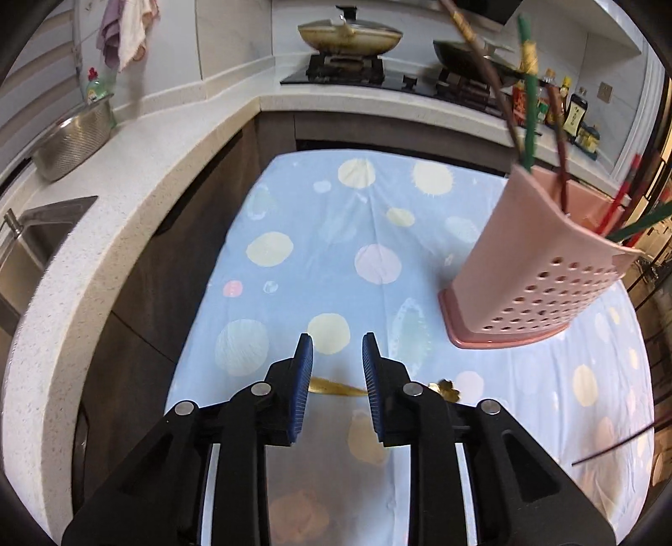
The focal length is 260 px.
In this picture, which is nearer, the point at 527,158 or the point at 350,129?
the point at 527,158

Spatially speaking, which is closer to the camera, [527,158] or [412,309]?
[527,158]

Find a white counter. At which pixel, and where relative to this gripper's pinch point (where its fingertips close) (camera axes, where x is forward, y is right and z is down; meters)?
(139, 177), offset (0.112, -0.253, -0.157)

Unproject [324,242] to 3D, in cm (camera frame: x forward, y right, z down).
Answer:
(26.0, -1.3, -3.1)

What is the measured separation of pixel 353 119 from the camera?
501 millimetres

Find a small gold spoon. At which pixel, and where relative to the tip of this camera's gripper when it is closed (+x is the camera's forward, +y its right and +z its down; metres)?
(336, 387), offset (0.044, 0.000, 0.049)

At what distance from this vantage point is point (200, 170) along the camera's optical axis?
1.028 ft

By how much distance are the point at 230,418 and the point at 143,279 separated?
26.4 cm

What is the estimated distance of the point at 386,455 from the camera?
0.475 feet

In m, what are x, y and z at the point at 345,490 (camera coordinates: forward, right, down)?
(0.128, 0.006, 0.147)

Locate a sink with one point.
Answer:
(30, 248)

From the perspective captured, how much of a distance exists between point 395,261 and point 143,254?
10.95 inches

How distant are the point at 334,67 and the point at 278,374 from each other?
0.824 metres

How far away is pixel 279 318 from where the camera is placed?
20.7cm

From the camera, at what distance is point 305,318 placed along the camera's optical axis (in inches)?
8.19

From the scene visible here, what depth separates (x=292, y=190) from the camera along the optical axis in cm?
31.2

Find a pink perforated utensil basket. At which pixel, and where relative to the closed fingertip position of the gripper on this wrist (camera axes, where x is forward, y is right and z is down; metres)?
[542, 269], offset (-0.016, 0.119, -0.037)

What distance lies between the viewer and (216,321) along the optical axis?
201mm

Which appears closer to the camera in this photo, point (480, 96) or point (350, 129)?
point (350, 129)

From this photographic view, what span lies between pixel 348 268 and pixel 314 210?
0.090 metres

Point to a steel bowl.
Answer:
(72,143)

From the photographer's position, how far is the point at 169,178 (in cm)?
24.8

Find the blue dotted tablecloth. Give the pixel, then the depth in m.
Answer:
(319, 235), 0.265 m
